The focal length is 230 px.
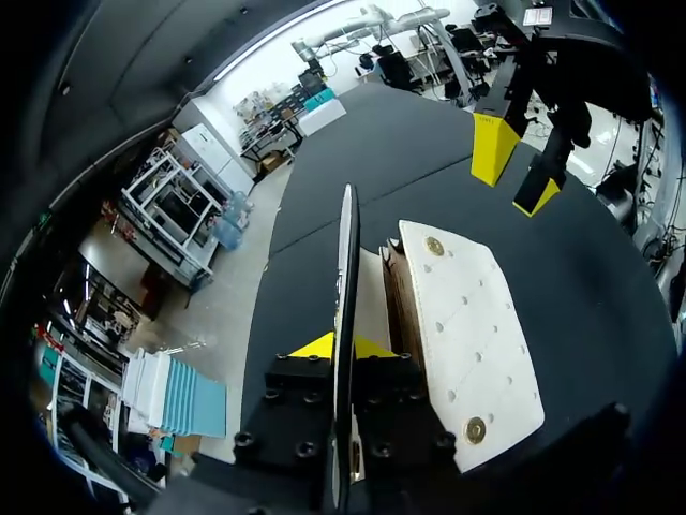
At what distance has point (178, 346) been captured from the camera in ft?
7.427

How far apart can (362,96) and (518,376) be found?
1838mm

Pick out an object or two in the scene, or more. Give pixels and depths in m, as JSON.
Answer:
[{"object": "table", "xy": [517, 172], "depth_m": 0.304}, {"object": "bag", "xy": [472, 333], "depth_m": 0.133}]

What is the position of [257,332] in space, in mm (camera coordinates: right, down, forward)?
(-170, 154, 413)

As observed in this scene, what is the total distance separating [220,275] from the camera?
270.0 centimetres

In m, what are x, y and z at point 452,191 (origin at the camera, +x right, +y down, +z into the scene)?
(0.199, -0.115, 0.366)

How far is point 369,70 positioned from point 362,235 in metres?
5.084

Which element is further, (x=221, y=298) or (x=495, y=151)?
(x=221, y=298)

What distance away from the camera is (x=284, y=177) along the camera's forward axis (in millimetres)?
3714

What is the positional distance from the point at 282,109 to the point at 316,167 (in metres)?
4.428

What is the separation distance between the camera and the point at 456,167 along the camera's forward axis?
1.305ft

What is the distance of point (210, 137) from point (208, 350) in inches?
166.28

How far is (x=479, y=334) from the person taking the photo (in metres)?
0.134

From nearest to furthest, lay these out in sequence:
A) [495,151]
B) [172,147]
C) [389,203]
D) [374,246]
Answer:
[495,151] → [374,246] → [389,203] → [172,147]

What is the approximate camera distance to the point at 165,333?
282.2 cm

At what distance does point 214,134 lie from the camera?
392.3 centimetres

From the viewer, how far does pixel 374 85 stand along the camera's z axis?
5.218ft

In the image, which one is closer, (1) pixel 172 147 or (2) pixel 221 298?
(2) pixel 221 298
